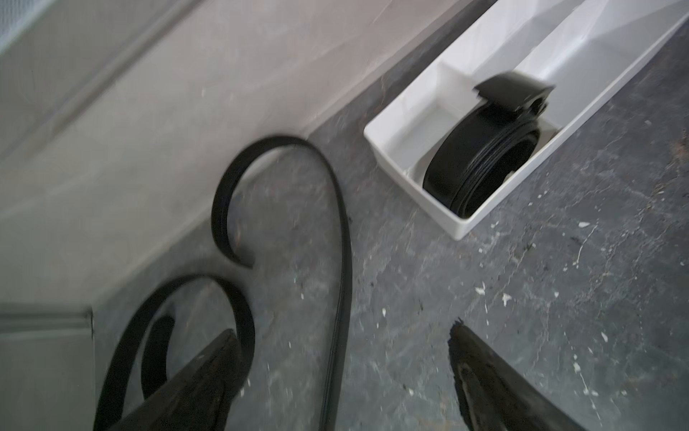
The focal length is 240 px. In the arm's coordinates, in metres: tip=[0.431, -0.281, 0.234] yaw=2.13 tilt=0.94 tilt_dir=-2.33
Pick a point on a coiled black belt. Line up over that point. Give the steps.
Coiled black belt: pixel (489, 144)
Going straight down, the gripper lands at: (404, 331)
Gap right in the image: about 0.098 m
Gap up in the image: about 0.137 m
Image right, in the arm's axes = (cos(yaw), sin(yaw)) = (cos(2.13), sin(2.13)) = (-0.531, 0.848)
Image up, in the arm's axes = (-sin(yaw), cos(yaw)) = (-0.848, -0.531)
Move = gap right * image right + gap up * image up = 0.098 * (-0.531, 0.848) + 0.137 * (-0.848, -0.531) = (-0.168, 0.010) m
Goal = tip + move = (0.431, -0.281) + (-0.168, 0.010) = (0.263, -0.271) m
Length of the move = sqrt((-0.168)^2 + 0.010^2) = 0.168 m
Already lined up (within 0.02 m)? 0.168 >= 0.02, so no
